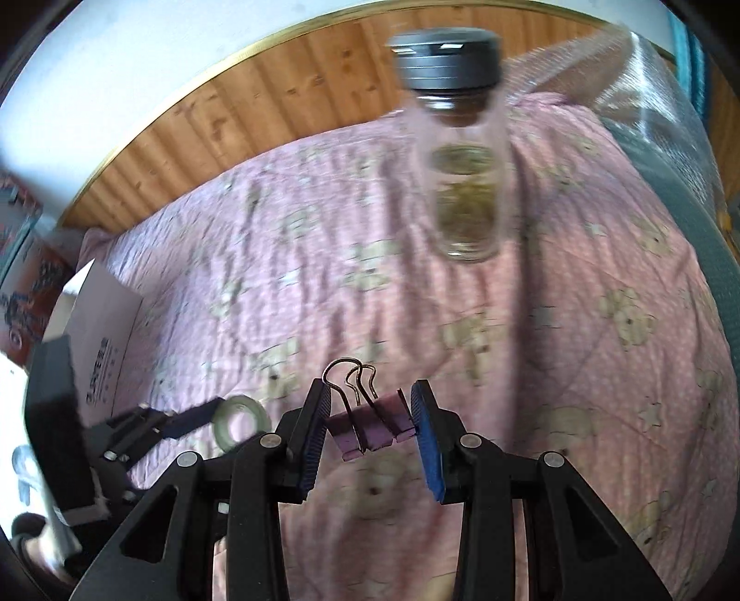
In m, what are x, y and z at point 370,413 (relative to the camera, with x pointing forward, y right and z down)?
(0.113, 0.000, 0.041)

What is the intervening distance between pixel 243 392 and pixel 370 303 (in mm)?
142

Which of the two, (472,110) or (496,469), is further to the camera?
(472,110)

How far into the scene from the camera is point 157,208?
22.38 inches

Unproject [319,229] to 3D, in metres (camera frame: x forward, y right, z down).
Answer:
(0.313, -0.057, -0.096)

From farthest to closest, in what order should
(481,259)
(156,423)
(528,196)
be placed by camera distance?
1. (528,196)
2. (481,259)
3. (156,423)

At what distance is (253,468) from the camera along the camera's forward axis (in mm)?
65

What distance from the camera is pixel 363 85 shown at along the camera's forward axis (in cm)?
37.0

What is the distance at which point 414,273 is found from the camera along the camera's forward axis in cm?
24.7

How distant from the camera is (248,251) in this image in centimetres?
33.4

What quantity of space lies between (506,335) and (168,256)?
1.722 ft

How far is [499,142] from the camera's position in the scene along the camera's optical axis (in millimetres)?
151

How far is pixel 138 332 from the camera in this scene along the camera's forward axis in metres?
0.339

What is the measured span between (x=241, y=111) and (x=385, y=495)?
607 mm

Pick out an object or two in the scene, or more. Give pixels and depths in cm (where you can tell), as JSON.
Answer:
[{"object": "purple binder clip", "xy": [370, 423], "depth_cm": 11.1}, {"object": "roll", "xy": [241, 423], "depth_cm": 20.0}, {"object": "glass jar", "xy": [467, 185]}, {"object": "white cardboard box", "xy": [100, 333]}]

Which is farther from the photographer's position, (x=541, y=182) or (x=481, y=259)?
(x=541, y=182)

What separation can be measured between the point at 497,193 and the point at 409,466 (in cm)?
20.6

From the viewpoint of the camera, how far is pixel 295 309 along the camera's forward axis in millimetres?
266
